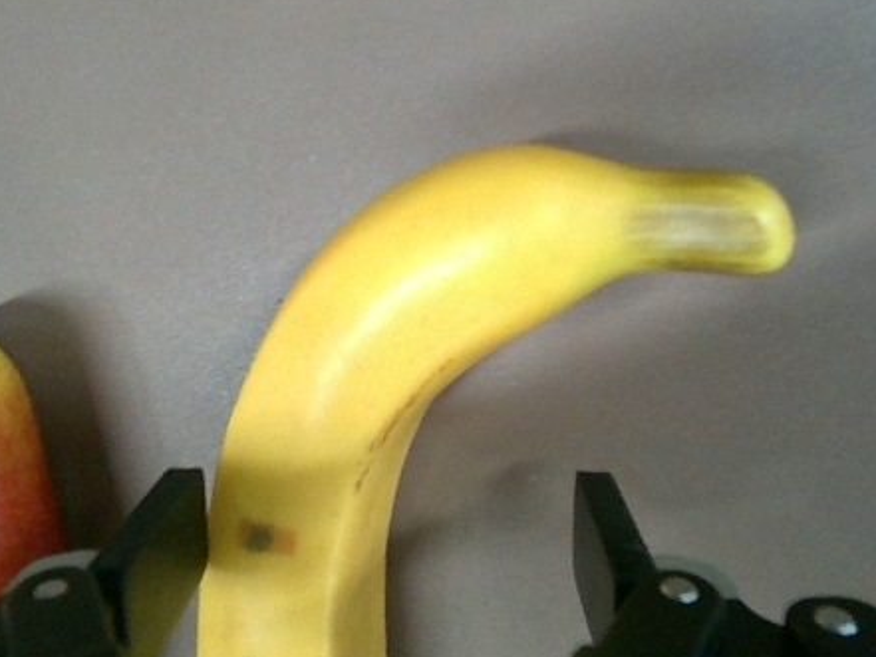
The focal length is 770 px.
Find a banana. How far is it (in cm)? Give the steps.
Position in the image: (469, 255)
Edges: (196, 646), (635, 167)
Size in the image = √((635 − 196)² + (646 − 167)²) = 650 px
True size ≈ 12.9 cm
Distance from the camera = focal length × true size ÷ size in the image = 770 × 12.9 ÷ 650 = 15.3 cm
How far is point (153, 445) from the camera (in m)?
0.193
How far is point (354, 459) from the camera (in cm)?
14.6
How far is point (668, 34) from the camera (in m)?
0.167
